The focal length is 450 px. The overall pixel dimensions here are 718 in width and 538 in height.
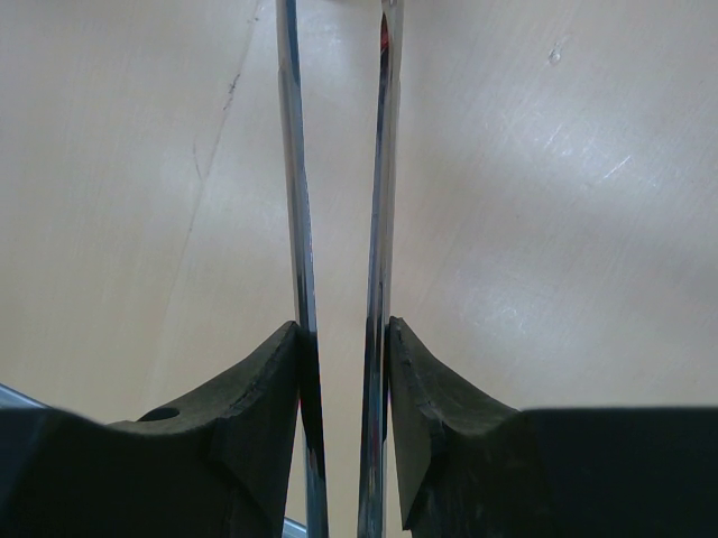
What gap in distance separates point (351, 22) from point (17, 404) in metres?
0.332

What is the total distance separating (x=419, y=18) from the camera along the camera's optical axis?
205 millimetres

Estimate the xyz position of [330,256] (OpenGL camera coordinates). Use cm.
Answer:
(-1.7, 0.9, -24.6)

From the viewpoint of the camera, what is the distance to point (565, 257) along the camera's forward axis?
0.229 m

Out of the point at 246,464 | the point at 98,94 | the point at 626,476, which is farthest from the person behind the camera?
the point at 98,94

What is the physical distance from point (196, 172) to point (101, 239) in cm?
7.7

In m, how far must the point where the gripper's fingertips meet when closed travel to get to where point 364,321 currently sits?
0.108

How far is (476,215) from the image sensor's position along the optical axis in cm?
22.9

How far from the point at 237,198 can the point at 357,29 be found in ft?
0.347

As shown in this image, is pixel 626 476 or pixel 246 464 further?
pixel 246 464

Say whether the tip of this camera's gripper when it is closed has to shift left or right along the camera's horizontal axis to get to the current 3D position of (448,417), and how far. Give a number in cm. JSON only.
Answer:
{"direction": "right", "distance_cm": 1.9}

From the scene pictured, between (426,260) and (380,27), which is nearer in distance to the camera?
(380,27)

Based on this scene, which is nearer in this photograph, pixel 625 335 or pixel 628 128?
pixel 628 128

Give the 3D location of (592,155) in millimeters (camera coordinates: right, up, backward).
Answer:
(112, 57, -212)

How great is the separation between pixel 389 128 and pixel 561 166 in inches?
3.40

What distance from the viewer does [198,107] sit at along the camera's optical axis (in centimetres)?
23.1

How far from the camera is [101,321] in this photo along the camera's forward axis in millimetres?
281

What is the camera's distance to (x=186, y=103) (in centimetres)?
23.1

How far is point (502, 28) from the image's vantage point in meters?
0.201

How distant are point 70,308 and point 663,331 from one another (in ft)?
1.152

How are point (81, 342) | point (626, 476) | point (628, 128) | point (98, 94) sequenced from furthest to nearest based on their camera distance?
point (81, 342), point (98, 94), point (628, 128), point (626, 476)

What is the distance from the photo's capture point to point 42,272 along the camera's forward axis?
27.6 centimetres

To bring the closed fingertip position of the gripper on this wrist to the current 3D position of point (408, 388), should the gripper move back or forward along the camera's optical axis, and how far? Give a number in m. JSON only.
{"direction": "back", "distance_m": 0.060}

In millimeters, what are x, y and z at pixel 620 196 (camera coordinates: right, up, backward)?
(128, 37, -216)

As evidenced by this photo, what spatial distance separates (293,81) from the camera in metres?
0.221

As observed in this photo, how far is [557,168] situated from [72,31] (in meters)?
0.257

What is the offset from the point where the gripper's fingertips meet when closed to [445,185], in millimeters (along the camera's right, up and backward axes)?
(48, 64, -77)
